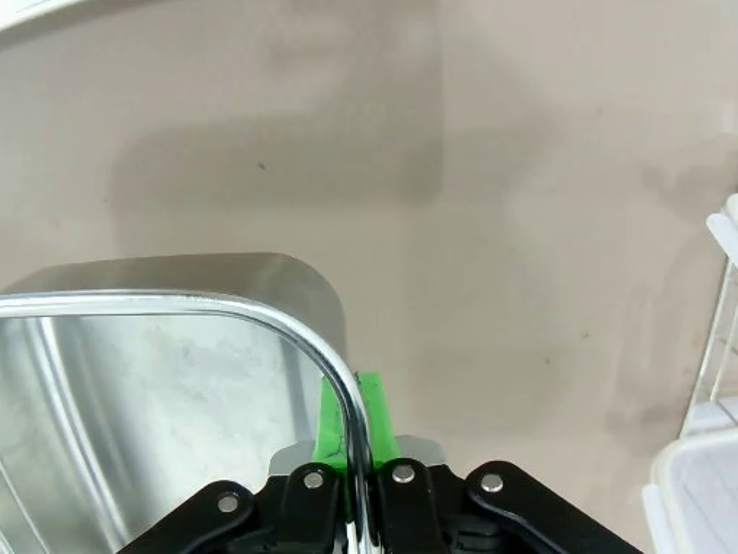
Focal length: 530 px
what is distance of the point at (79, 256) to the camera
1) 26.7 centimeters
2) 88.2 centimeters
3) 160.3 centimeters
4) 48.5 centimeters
1
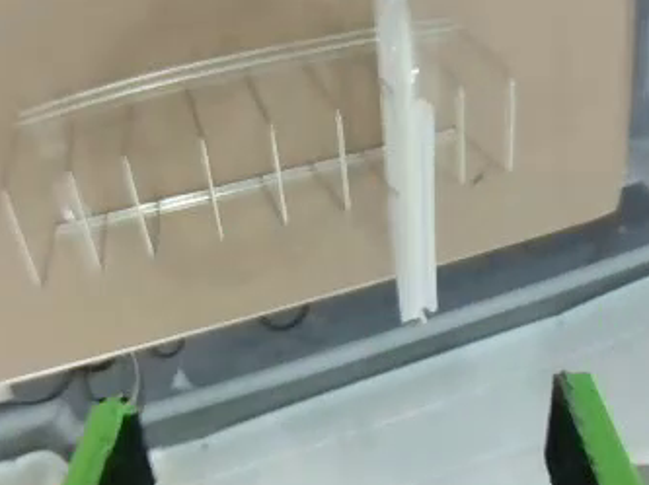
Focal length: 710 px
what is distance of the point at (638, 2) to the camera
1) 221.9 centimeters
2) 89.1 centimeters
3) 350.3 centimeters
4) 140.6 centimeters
4
